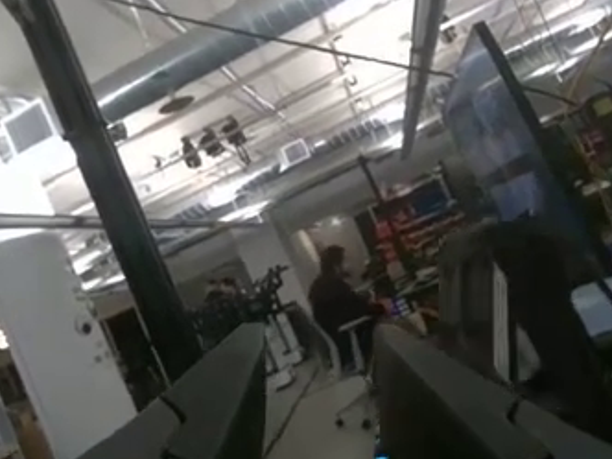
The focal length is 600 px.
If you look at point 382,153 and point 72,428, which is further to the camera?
point 382,153

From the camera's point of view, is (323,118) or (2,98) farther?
(323,118)

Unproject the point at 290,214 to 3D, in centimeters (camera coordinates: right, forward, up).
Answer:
(-14.6, 513.0, 12.5)

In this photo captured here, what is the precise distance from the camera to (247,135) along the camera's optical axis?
205.61 inches

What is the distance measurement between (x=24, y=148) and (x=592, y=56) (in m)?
4.29

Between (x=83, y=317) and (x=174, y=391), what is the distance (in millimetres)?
4804

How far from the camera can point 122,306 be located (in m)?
5.17

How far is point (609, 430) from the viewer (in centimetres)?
52.4

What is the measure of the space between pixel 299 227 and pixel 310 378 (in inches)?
50.07

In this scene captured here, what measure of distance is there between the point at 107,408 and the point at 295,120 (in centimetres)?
282.2

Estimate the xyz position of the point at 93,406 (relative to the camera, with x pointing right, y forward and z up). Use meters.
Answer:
(-1.583, 4.279, -1.312)

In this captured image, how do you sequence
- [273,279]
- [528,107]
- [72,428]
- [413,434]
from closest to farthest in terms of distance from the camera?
[413,434] → [528,107] → [72,428] → [273,279]

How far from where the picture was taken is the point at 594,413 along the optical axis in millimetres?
527

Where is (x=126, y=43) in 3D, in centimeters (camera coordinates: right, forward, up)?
(-112.7, 366.2, 116.2)

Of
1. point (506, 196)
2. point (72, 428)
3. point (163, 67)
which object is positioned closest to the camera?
point (506, 196)

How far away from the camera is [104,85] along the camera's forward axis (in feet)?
11.39

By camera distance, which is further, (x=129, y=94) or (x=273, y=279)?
(x=273, y=279)

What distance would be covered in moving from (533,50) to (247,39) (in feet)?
8.87

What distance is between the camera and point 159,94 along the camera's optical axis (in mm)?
3561

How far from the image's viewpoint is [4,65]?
3.38 m

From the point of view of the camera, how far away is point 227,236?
5.14 m

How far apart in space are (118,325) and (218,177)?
1563 millimetres

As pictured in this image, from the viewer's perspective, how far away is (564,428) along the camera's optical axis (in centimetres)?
6.9
